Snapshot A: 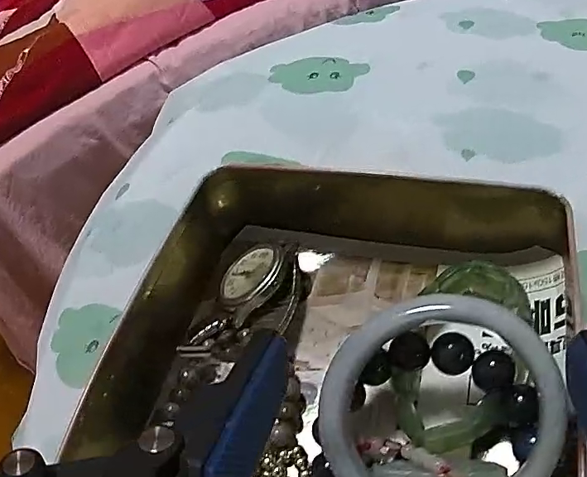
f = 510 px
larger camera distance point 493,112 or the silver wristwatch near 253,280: point 493,112
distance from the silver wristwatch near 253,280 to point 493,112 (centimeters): 16.5
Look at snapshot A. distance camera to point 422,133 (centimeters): 26.6
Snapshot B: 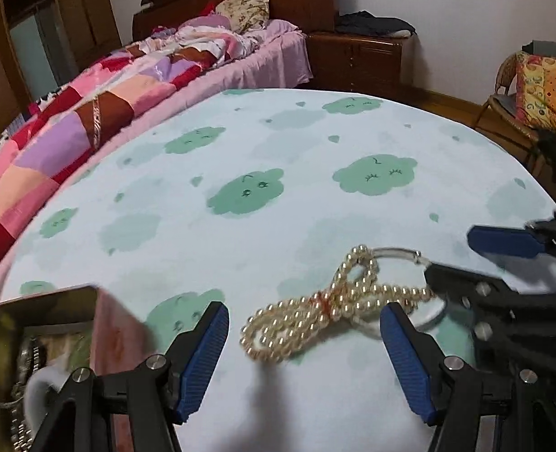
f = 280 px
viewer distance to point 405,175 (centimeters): 20.6
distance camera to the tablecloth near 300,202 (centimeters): 20.8
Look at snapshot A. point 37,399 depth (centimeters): 21.0
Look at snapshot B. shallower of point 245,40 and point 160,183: point 160,183
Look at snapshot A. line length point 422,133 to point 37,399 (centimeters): 24.0
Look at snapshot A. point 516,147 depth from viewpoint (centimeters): 24.4
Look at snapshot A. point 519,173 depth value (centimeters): 23.3
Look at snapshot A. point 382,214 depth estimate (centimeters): 20.6
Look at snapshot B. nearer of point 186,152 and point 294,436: point 294,436
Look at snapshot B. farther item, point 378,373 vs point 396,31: point 396,31
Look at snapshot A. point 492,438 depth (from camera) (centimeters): 15.5
